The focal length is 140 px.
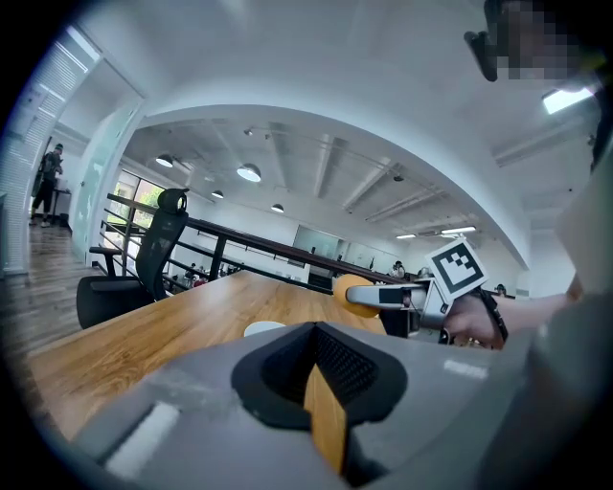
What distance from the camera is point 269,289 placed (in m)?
0.726

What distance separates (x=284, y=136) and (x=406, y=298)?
424.0 centimetres

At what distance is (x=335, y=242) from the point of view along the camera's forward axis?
639.4 centimetres

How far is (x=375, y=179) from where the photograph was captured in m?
3.517

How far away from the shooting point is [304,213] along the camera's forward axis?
6.151 metres

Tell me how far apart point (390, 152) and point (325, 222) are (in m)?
5.080

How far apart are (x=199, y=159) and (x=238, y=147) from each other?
1.870m

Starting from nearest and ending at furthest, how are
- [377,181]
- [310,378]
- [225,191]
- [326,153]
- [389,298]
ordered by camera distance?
[389,298] → [310,378] → [326,153] → [377,181] → [225,191]

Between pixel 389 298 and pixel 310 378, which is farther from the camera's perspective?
pixel 310 378

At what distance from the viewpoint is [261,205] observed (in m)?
6.133

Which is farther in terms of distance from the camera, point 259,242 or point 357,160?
point 357,160

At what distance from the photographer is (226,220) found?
600.0cm

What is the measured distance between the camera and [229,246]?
6.125 m

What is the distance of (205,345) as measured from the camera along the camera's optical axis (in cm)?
23.6

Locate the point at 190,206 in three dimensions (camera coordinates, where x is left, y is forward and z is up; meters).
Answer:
(5.520, 5.511, 1.915)

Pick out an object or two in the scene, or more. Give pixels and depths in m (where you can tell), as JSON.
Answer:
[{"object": "held bun", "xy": [348, 286], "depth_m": 0.222}, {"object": "plate", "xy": [261, 328]}]

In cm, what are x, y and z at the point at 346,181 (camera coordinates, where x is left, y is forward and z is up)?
(-125.1, 447.3, 219.0)

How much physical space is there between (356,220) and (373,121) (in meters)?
5.467
